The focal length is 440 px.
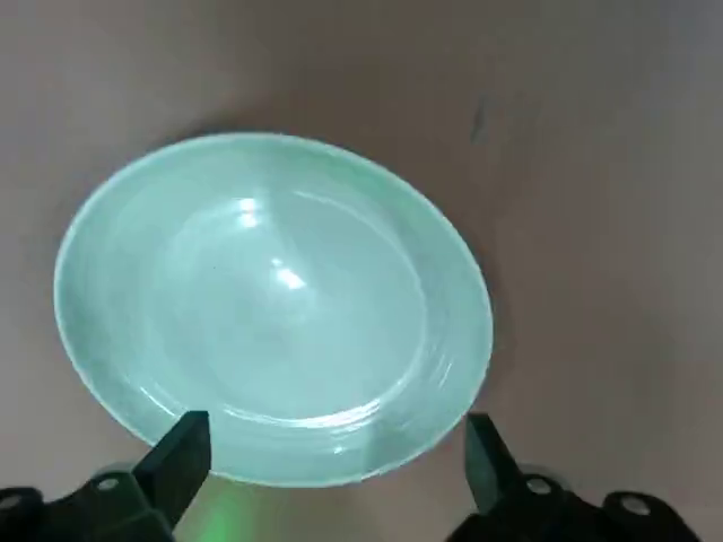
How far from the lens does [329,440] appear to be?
0.242m

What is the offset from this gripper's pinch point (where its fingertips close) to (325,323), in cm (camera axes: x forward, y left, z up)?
(5.5, 1.0, 2.8)

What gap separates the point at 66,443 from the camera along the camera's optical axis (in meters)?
0.267

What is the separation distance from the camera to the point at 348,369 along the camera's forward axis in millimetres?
224

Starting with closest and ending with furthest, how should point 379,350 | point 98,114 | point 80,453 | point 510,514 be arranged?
1. point 510,514
2. point 98,114
3. point 379,350
4. point 80,453

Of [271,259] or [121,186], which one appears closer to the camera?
[121,186]

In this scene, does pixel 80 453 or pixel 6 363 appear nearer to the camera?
pixel 6 363

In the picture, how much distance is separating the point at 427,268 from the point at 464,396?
0.066 m

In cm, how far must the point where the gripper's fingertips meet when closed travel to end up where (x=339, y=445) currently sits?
9.5

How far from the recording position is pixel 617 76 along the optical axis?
0.524 feet

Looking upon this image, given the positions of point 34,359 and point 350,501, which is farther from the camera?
point 350,501

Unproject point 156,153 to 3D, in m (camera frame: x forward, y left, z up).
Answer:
(0.161, 0.076, 0.046)

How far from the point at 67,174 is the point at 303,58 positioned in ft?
0.370

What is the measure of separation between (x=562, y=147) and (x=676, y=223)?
6.4 centimetres

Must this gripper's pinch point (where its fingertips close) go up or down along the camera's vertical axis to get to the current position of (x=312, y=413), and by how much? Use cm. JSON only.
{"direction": "down", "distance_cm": 2.4}

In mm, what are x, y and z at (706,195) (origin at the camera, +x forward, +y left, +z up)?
(180, -142, 34)

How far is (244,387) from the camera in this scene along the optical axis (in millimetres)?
232

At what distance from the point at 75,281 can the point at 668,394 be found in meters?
0.298

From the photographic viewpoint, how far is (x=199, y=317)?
212mm

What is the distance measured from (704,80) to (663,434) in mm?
191

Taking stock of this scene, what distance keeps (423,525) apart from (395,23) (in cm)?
30.1

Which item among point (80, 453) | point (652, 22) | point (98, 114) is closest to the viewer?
point (652, 22)

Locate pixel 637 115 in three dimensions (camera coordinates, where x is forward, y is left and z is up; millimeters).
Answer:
(166, -105, 62)

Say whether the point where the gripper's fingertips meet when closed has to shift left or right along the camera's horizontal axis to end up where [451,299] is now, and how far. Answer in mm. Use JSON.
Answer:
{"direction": "right", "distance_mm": 47}

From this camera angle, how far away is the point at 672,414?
0.241 meters

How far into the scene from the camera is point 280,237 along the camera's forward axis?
0.190m

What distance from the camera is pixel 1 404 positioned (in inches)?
9.93
